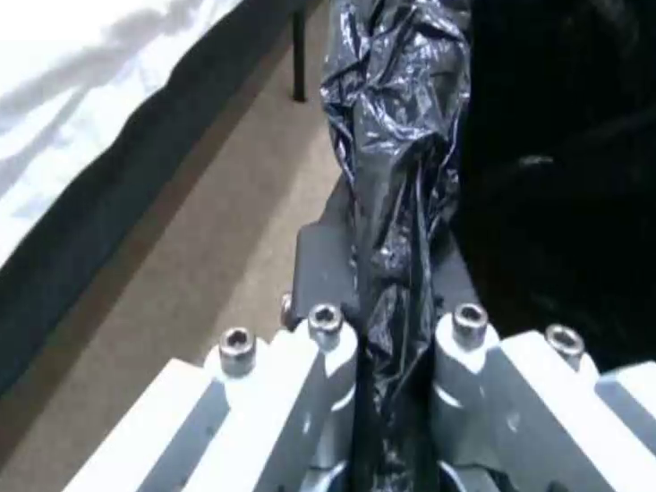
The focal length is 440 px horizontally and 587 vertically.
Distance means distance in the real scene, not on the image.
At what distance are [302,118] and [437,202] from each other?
2.829 feet

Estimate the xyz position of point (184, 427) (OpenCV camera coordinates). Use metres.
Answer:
(-0.024, 0.023, 0.075)

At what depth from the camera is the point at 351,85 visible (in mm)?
118

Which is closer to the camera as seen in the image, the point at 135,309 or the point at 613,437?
the point at 613,437

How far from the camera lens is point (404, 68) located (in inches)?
4.40

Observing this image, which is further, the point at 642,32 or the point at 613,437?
the point at 642,32

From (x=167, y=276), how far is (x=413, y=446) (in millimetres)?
630

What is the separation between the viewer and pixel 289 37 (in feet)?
3.85

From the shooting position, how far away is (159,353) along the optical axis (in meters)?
0.59

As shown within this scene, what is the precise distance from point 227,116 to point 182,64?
0.50 metres

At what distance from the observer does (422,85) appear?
0.11m

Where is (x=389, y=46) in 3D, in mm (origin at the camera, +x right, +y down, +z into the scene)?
(16, -39, 113)

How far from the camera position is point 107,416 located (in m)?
0.54

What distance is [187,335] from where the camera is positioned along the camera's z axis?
2.005 ft

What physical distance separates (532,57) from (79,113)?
263 mm

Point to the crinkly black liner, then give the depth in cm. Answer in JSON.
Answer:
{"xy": [400, 120], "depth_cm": 10.7}

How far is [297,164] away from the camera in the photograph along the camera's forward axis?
2.783 feet

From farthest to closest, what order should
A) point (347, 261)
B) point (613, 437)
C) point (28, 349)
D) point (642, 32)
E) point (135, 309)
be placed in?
1. point (135, 309)
2. point (28, 349)
3. point (642, 32)
4. point (347, 261)
5. point (613, 437)
